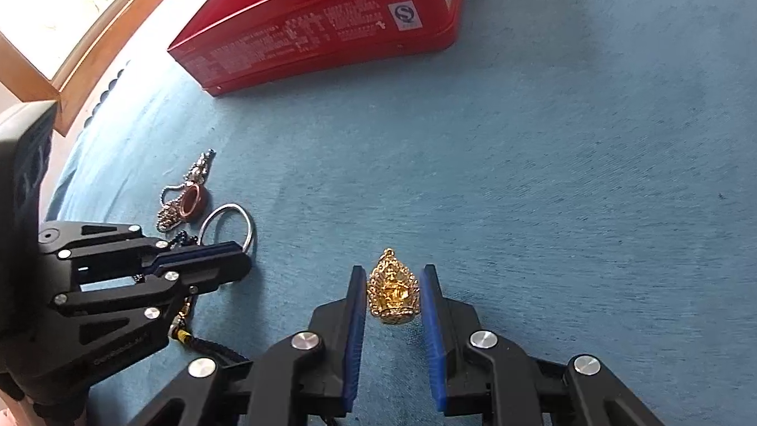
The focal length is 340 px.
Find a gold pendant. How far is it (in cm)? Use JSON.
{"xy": [394, 292], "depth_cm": 12.0}
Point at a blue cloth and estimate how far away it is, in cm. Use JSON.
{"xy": [613, 169], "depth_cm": 12.4}
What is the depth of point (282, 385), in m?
0.06
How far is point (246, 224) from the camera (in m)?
0.19
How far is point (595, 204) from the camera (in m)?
0.12
